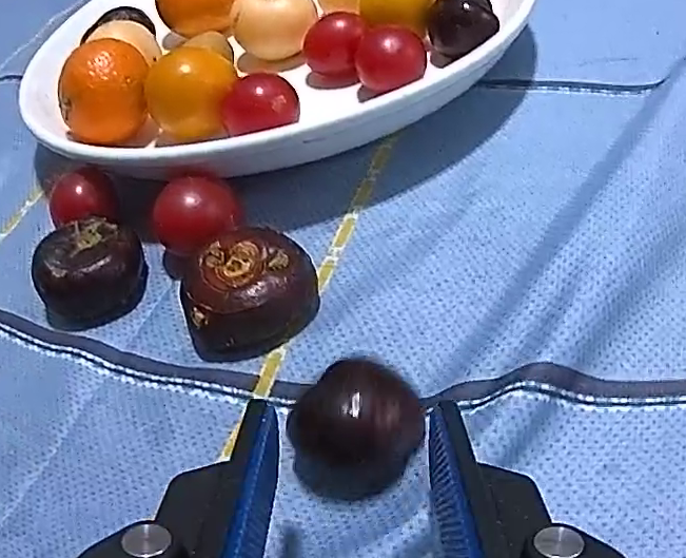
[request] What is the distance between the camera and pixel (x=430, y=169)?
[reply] 23.8 cm.
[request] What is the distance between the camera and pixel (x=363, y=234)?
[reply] 22.0 cm.
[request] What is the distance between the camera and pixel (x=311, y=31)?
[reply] 26.6 cm.
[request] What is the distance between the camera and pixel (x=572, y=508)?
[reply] 14.1 cm.
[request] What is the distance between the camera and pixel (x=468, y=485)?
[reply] 9.7 cm.
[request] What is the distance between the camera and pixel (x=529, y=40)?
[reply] 29.2 cm.
